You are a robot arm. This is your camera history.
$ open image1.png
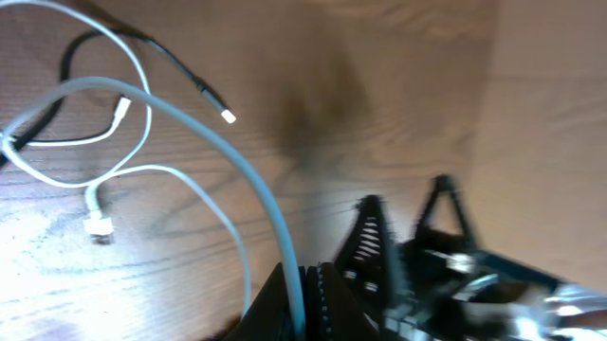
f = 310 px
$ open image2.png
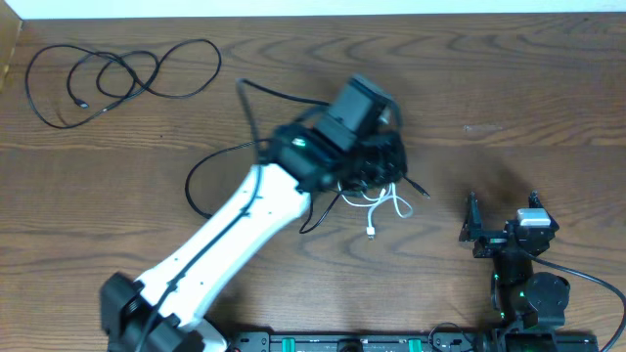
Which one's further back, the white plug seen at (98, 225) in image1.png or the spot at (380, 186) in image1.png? spot at (380, 186) in image1.png
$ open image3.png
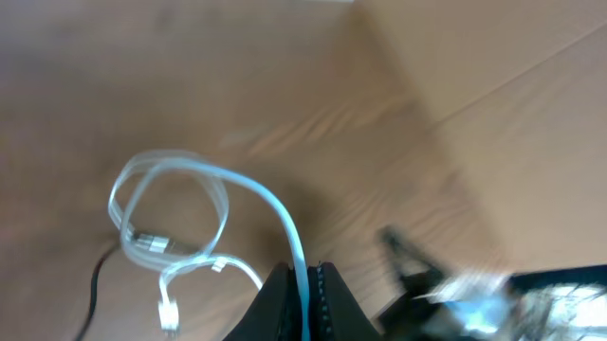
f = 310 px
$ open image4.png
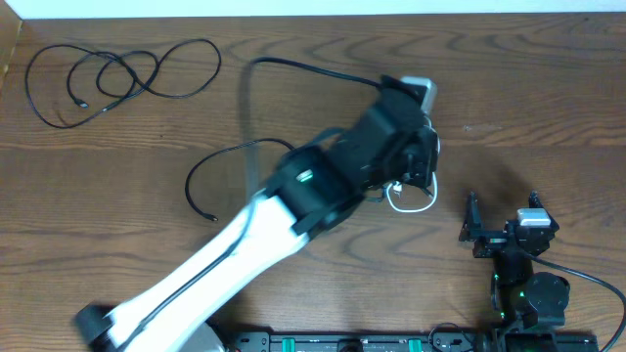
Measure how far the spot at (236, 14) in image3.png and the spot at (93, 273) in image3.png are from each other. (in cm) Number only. 47.2
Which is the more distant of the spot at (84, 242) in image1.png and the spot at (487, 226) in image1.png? spot at (487, 226) in image1.png
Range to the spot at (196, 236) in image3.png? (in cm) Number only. 39.1
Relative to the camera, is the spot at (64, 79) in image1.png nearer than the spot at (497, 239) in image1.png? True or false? True
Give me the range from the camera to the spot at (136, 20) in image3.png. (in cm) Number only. 45.6
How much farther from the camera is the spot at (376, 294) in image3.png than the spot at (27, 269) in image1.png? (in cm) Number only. 26.0
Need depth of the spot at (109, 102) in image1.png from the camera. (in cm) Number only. 24.5
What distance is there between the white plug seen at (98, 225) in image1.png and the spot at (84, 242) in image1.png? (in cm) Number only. 1.7
